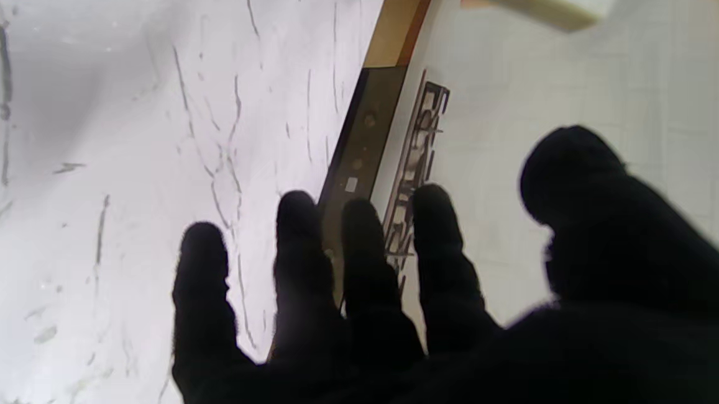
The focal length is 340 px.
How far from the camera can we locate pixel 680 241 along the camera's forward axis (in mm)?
52

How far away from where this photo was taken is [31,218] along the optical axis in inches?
5.83

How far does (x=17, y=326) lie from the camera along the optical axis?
0.486 feet

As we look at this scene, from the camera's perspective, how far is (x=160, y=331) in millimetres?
238

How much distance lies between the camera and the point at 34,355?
0.157m

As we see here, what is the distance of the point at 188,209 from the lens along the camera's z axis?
0.813 ft

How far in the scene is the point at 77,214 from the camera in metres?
0.169

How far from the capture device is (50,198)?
0.509 ft

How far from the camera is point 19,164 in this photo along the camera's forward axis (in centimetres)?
14.1
